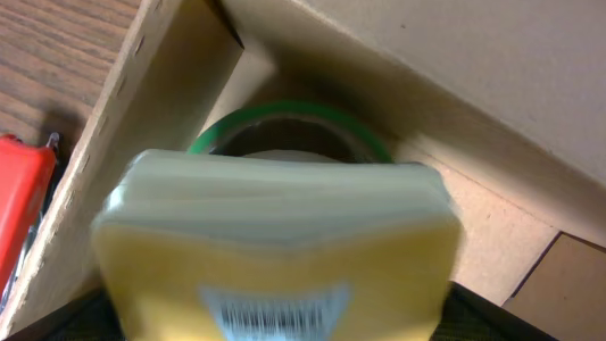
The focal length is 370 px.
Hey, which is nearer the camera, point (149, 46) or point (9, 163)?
point (149, 46)
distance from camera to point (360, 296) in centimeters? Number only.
7.8
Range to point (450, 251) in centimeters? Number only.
7.8
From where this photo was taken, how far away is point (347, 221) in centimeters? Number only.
7.3
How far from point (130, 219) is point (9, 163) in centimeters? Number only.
12.8
